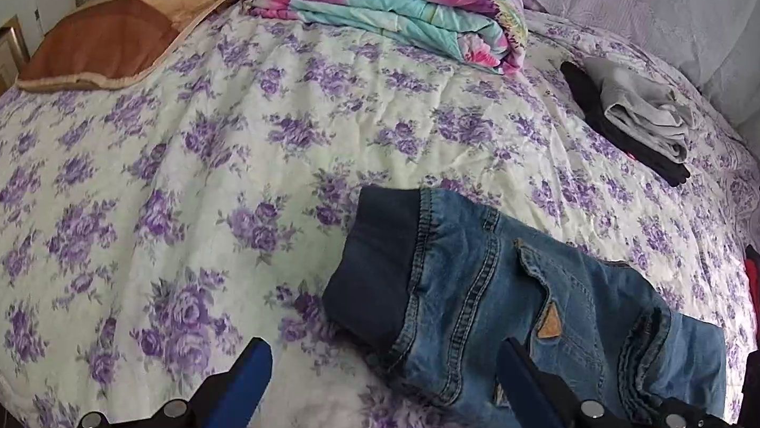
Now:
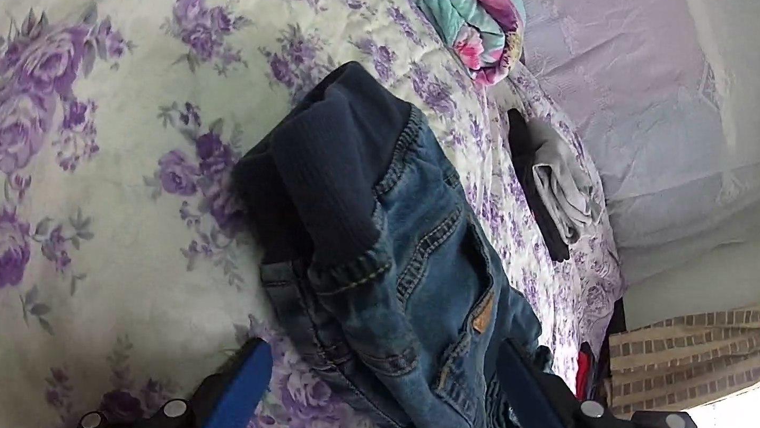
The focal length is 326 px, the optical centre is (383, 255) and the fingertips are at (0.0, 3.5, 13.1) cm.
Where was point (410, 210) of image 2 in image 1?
[447, 280]
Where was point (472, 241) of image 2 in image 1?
[521, 267]
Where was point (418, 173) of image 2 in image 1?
[440, 252]
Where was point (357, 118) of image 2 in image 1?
[372, 246]
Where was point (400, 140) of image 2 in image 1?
[420, 232]
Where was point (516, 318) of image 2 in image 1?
[622, 291]
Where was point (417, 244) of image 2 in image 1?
[465, 299]
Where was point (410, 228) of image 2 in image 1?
[454, 291]
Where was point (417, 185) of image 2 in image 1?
[442, 262]
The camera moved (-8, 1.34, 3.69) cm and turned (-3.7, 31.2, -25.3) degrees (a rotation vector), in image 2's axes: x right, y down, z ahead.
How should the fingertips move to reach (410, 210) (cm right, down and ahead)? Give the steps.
Same point in image 1: (447, 280)
Lens distortion: small
Corrected for the turn = (447, 280) rotated by (3.7, -31.2, 25.3) degrees = (257, 245)
Shift in x = 257 - 410 = -153 px
Pixels from centre = 257 - 383 = -126 px
Depth = (focal length × move right - pixels from centre × move ahead) / shift = (326 × (-8) - (-126) × 3.69) / (-153) = (-2608 - (-464.94)) / (-153) = -2143.06 / (-153) = 14.0 cm
Right of the camera = (x - centre x) × depth / focal length = (410 - 383) × 14.0 / 326 = 1.2 cm
Down from the camera = (y - centre y) × depth / focal length = (210 - 255) × 14.0 / 326 = -1.9 cm
From the fingertips = (right, down, depth) - fingertips = (1.2, -1.9, 14.0) - (0.0, 3.5, 13.1) = (1.2, -5.4, 0.9) cm
Between the fingers? no
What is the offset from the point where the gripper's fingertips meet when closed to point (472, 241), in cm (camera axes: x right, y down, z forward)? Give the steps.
Same point in image 1: (521, 267)
Lens distortion: small
Corrected for the turn = (521, 267) rotated by (3.7, -31.2, 25.3) degrees = (329, 262)
Shift in x = 329 - 472 = -143 px
Pixels from centre = 329 - 383 = -54 px
Depth = (focal length × move right - pixels from centre × move ahead) / shift = (326 × (-8) - (-54) × 3.69) / (-143) = (-2608 - (-199.26)) / (-143) = -2408.74 / (-143) = 16.8 cm
Right of the camera = (x - centre x) × depth / focal length = (472 - 383) × 16.8 / 326 = 4.6 cm
Down from the camera = (y - centre y) × depth / focal length = (241 - 255) × 16.8 / 326 = -0.7 cm
From the fingertips = (right, down, depth) - fingertips = (4.6, -0.7, 16.8) - (0.0, 3.5, 13.1) = (4.6, -4.2, 3.7) cm
Between the fingers? no
